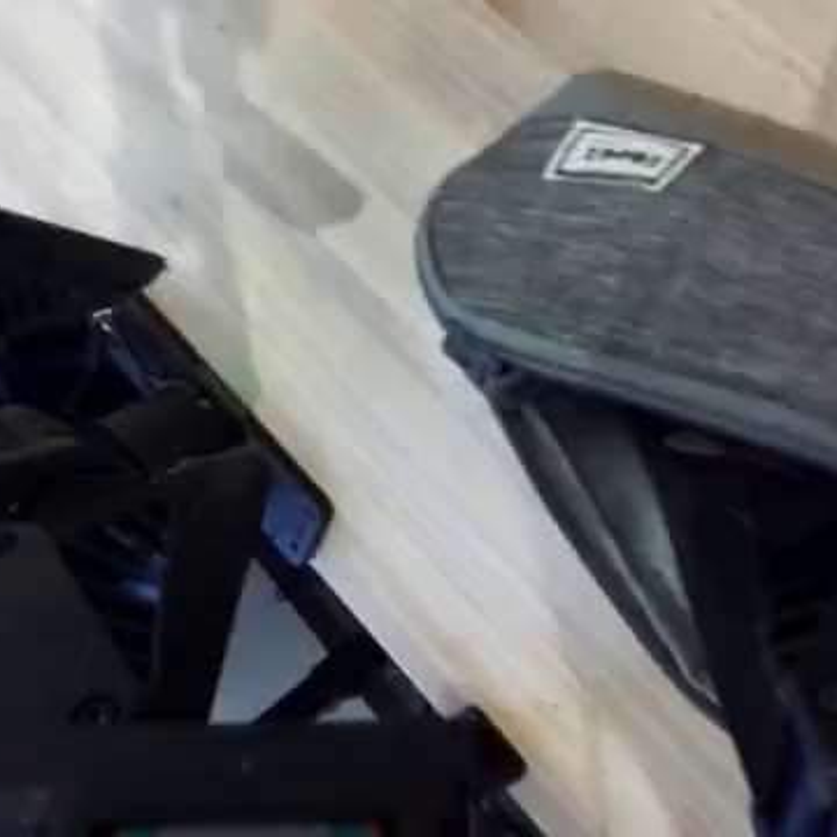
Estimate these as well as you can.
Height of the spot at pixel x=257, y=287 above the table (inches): 0.0
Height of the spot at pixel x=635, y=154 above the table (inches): 1.7
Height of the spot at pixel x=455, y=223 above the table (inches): 2.7
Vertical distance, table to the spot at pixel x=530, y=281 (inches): 3.4
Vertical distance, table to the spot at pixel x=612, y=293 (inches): 3.3
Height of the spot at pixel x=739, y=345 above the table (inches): 3.4
